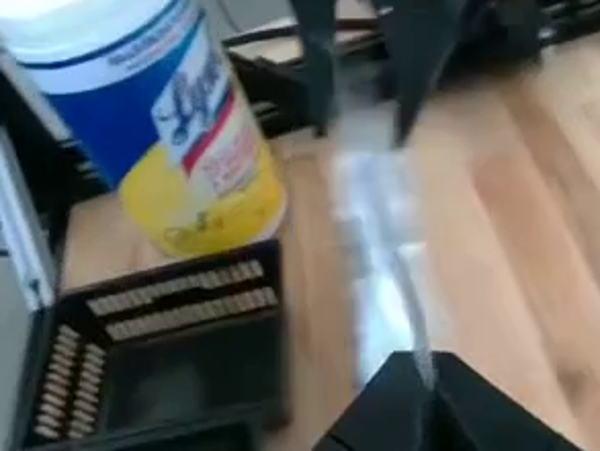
distance from the white-topped round canister seen at x=148, y=78 to the spot at pixel x=553, y=58 is roughly 32.1 centimetres
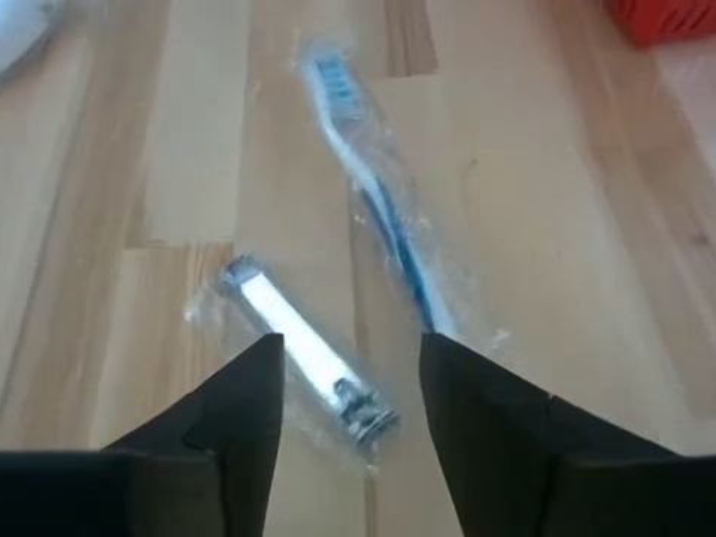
distance from the small wrapped tube seen at x=300, y=355 to the wrapped blue toothbrush seen at x=375, y=209 is roughly 6.3 centimetres
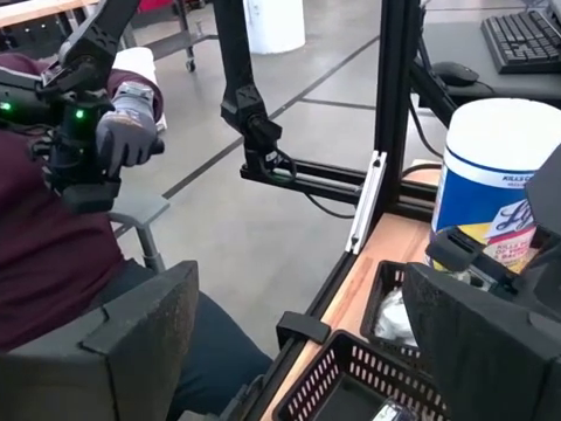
distance from the white-topped round canister seen at x=498, y=176 to the spot at pixel x=382, y=117 is roughly 19.7 centimetres
